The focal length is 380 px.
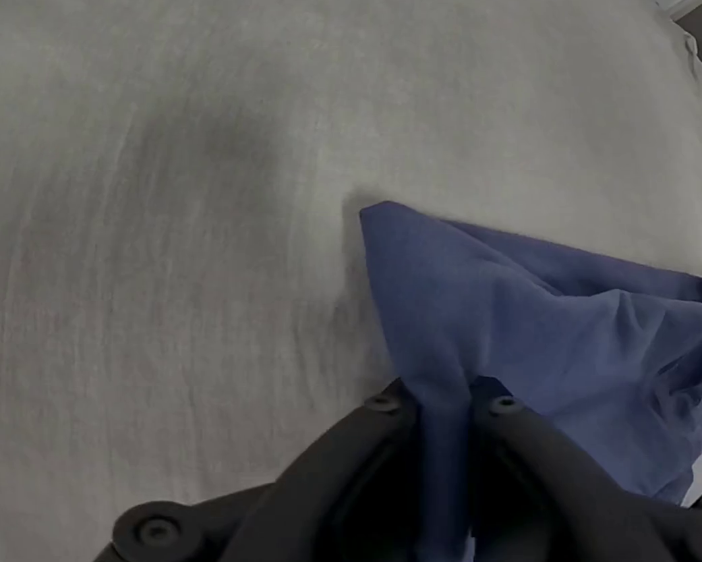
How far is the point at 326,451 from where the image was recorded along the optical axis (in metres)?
0.08

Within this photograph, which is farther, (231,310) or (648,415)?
(648,415)

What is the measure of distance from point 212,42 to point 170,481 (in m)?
0.14

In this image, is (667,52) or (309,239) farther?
(667,52)

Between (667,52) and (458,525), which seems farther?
(667,52)

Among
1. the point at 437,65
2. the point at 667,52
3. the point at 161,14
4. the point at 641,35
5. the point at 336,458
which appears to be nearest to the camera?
the point at 336,458

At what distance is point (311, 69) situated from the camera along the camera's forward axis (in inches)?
5.20

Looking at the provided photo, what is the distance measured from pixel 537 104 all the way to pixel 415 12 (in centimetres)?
9.3

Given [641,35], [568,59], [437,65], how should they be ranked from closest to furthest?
[437,65] < [568,59] < [641,35]

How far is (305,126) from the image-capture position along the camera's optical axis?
127 millimetres

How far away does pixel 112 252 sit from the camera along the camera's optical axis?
0.10 m

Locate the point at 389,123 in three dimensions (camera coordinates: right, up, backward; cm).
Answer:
(1.4, 6.2, -14.3)

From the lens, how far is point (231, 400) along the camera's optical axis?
4.09 inches

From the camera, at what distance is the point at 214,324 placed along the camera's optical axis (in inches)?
4.17

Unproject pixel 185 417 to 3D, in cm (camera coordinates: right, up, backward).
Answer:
(-4.7, -3.8, -9.8)

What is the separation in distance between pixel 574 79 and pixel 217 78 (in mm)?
252

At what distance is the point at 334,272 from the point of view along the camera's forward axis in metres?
0.12

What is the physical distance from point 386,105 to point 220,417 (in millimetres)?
127

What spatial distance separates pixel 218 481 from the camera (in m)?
0.10

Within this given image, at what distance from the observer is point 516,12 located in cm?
20.8

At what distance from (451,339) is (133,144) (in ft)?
0.37

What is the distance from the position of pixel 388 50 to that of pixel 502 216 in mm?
92

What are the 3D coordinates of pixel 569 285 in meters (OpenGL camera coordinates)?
(0.103, -0.005, -0.162)
